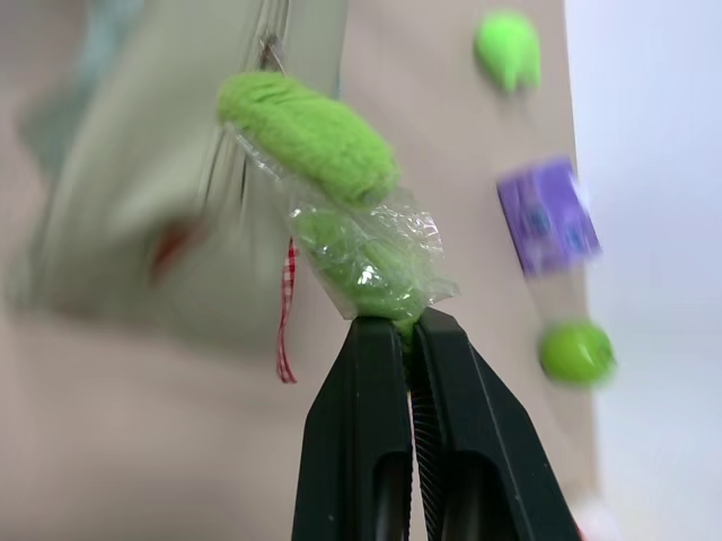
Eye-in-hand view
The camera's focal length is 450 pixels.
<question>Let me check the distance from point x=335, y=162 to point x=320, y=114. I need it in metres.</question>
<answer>Around 0.016 m.</answer>
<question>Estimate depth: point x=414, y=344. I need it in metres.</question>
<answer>Around 0.085 m.</answer>
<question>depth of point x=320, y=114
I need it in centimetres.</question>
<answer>Around 10.6 cm.</answer>
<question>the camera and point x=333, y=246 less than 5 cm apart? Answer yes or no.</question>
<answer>No.</answer>
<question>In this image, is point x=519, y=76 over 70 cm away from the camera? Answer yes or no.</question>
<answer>No.</answer>
